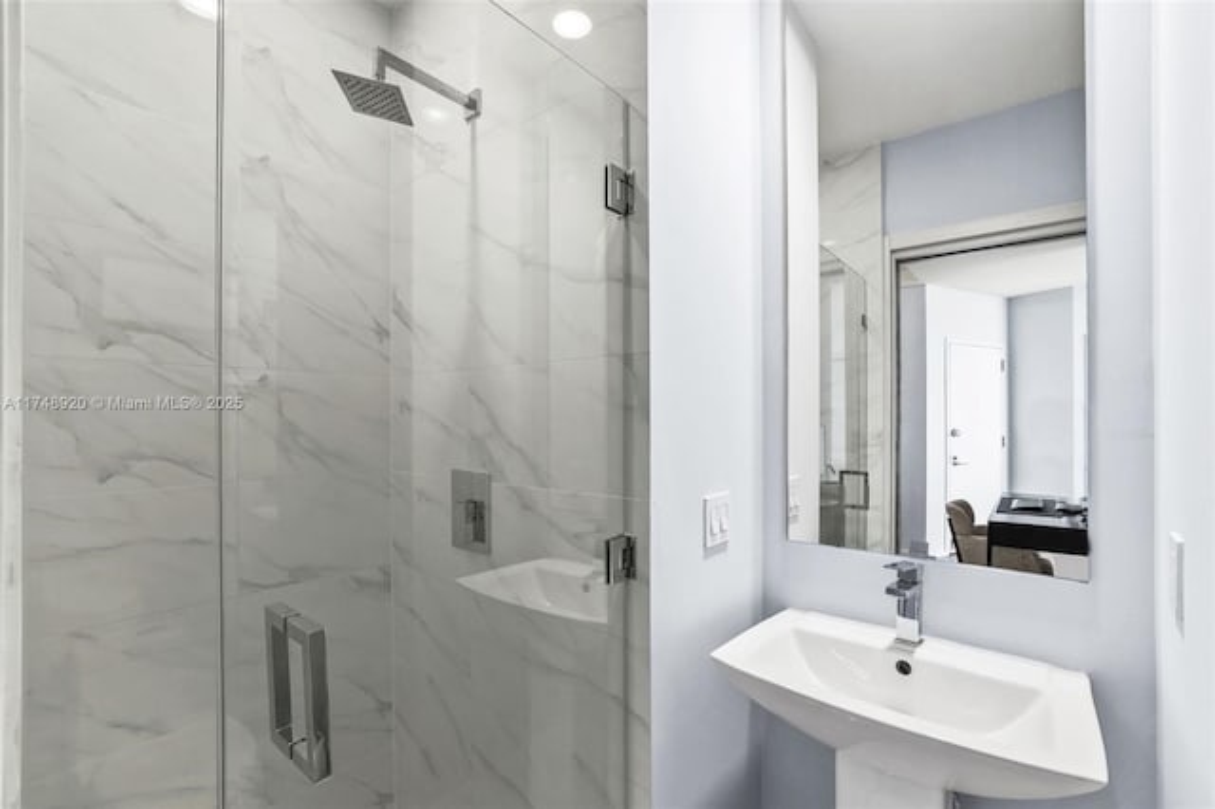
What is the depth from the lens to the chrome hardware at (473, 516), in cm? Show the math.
Edges: (471, 470), (470, 552)
Actual size across the view ~ 14.1 cm
Size in pixels = sqrt((471 - 470)**2 + (552 - 470)**2) = 82 px
Focal length ~ 630 px
Distance from the camera = focal length * actual size / size in pixels = 630 * 14.1 / 82 = 108.3 cm
